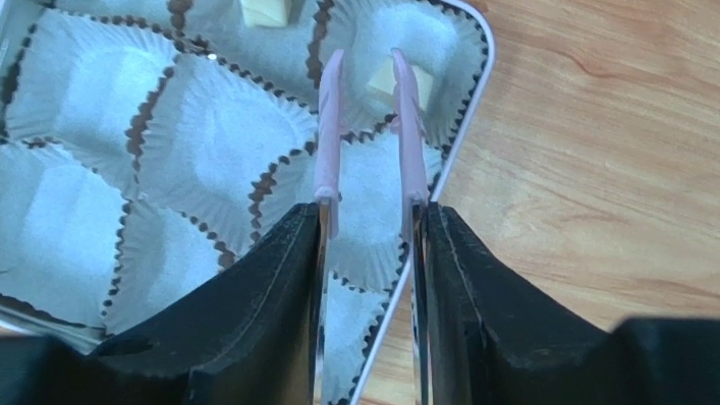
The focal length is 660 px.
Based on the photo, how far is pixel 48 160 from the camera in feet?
0.941

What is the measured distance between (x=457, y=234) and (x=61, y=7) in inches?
8.76

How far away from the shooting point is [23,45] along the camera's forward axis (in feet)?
0.852

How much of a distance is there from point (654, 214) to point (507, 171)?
0.071m

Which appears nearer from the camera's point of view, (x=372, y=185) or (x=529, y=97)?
(x=372, y=185)

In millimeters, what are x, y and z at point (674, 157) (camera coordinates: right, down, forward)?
(145, -21, 298)

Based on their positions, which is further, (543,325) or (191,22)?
(191,22)

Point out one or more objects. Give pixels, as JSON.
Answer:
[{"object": "chocolate", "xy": [381, 82]}]

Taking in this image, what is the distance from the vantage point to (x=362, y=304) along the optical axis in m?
0.278

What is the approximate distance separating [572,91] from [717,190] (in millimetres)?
82

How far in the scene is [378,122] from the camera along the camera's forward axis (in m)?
0.268

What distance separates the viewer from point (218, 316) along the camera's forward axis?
3.40 inches

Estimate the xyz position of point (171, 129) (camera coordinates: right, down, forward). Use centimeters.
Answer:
(-7.8, -3.1, 27.2)

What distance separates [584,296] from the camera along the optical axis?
31.0 centimetres

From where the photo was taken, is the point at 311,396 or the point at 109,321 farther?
the point at 109,321

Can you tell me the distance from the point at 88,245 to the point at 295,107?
0.392ft

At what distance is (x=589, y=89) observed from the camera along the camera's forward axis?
294 millimetres

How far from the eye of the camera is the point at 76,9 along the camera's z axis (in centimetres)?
27.2
